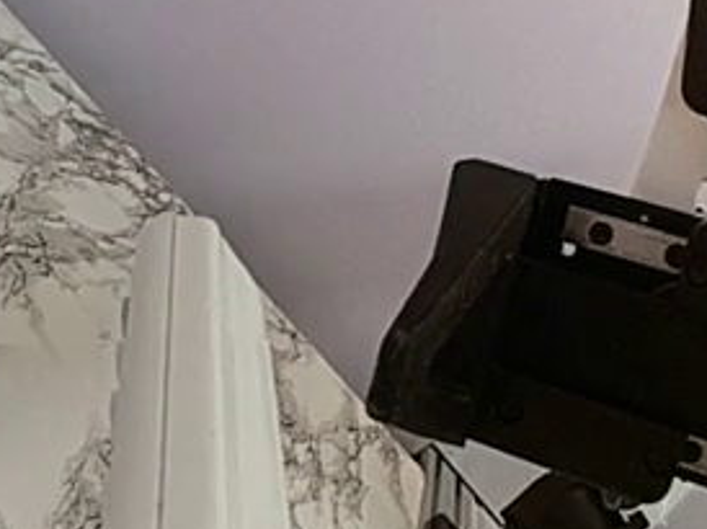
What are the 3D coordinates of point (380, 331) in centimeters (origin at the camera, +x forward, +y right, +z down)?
(75.8, 2.4, 5.8)

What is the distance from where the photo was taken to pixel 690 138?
0.205 m

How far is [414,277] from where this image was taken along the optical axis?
2.445ft

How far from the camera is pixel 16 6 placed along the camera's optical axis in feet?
2.433

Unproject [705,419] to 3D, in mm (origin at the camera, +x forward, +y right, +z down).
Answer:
(199, 86, 37)

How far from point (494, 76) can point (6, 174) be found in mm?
398

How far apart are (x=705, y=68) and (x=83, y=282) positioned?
404 mm

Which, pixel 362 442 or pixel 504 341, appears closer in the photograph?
pixel 504 341

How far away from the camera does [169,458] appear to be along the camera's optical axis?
94 mm

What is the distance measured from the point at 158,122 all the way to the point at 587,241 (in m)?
0.593

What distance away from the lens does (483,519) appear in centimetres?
77.7

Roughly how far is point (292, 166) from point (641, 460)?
56.9cm

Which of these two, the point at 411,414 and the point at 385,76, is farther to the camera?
the point at 385,76

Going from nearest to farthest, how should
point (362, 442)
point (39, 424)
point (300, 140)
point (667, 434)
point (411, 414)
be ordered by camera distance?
point (411, 414) → point (667, 434) → point (39, 424) → point (362, 442) → point (300, 140)

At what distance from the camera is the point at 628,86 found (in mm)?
692

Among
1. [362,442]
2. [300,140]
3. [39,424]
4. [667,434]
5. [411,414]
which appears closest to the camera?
[411,414]

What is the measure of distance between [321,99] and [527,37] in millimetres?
181

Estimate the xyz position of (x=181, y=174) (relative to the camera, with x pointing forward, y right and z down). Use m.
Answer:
(0.752, -0.150, -0.079)

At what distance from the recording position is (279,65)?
0.724 metres

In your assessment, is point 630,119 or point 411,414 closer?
point 411,414

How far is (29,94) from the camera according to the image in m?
0.615

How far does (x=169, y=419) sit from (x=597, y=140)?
65.6 cm

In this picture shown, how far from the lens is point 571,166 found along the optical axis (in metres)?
0.711
